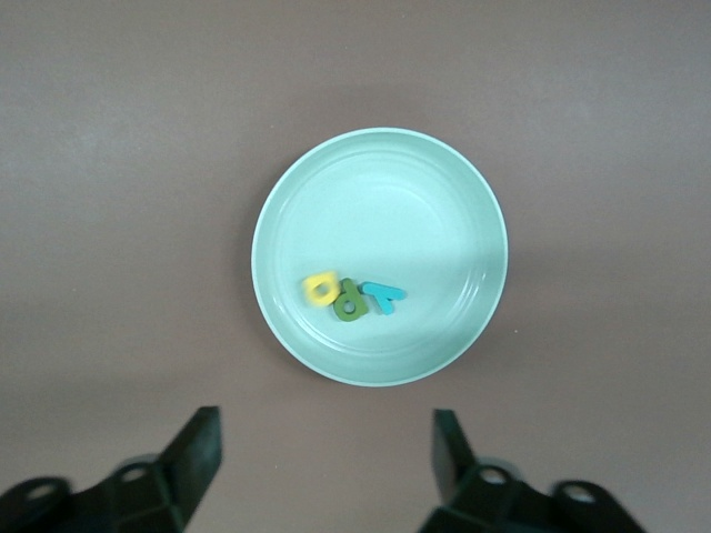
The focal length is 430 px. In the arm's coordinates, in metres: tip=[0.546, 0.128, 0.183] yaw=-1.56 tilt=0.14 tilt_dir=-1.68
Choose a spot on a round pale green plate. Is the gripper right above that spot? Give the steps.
Round pale green plate: at (444, 178)
Spot straight below the gripper: (310, 314)
Offset right in the image ≈ 0.106 m
Offset up in the image ≈ 0.105 m
Image right, in the arm's axes = (cos(yaw), sin(yaw)) = (cos(-1.56), sin(-1.56)) = (0.011, -1.000)
Image up, in the arm's axes = (-sin(yaw), cos(yaw)) = (1.000, 0.011)
Move = offset right × image right + offset up × image up = 0.106 × (0.011, -1.000) + 0.105 × (1.000, 0.011) = (0.106, -0.105) m
New position = tip + move = (0.546, 0.128) + (0.106, -0.105) = (0.652, 0.023) m
Length of the move = √(0.106² + (-0.105)²) = 0.149 m
Lined up (within 0.02 m)? 0.149 ≥ 0.02, so no
